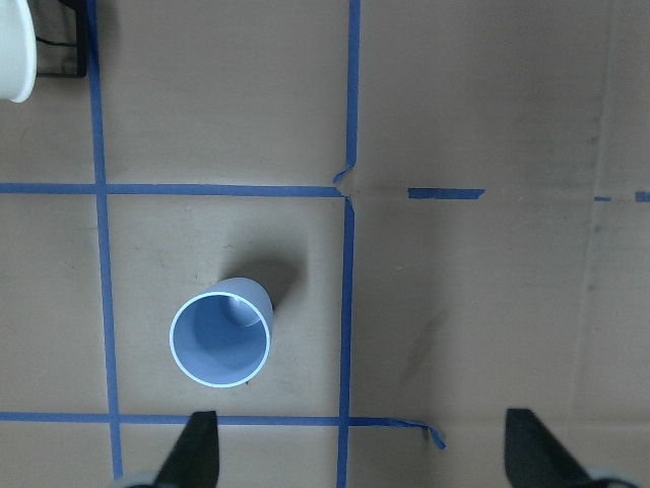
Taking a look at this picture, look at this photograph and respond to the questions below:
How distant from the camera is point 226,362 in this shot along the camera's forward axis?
416 millimetres

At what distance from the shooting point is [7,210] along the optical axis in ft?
1.504

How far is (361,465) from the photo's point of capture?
0.506m

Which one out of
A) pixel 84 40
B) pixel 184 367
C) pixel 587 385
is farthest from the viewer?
pixel 587 385

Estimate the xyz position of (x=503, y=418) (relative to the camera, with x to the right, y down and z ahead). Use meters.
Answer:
(0.184, 0.185, 0.497)

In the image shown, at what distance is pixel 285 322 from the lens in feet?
1.576

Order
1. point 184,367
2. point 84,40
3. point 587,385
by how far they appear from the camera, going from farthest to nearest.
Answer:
point 587,385 > point 84,40 > point 184,367

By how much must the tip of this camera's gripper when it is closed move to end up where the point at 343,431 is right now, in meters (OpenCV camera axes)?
(0.003, 0.141, 0.339)

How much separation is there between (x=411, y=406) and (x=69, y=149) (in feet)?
1.402

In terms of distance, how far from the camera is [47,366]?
1.594 ft

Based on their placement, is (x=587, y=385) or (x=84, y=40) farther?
(x=587, y=385)

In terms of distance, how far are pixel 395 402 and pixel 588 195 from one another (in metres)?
0.283

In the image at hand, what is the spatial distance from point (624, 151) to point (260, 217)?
1.171 feet

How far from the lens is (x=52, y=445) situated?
1.643 ft

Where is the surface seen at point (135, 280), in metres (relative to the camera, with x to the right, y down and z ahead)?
(-0.195, 0.037, 0.472)

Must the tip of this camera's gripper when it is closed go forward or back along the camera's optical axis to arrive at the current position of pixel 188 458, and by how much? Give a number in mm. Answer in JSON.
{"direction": "back", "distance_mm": 43}

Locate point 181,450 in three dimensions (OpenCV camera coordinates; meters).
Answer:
(-0.038, 0.053, 0.120)

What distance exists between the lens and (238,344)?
17.60 inches

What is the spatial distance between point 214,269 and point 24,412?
0.258 meters

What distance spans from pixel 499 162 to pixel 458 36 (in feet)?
0.403

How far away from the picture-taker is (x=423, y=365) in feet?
1.598

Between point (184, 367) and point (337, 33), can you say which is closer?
point (184, 367)

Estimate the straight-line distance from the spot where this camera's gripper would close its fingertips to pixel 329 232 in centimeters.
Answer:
31.2

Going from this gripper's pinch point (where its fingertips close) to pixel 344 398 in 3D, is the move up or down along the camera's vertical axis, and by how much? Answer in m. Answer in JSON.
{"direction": "down", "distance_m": 0.104}

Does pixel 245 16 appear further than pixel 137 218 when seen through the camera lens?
No

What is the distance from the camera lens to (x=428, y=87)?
1.447 ft

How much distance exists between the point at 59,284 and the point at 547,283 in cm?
49.1
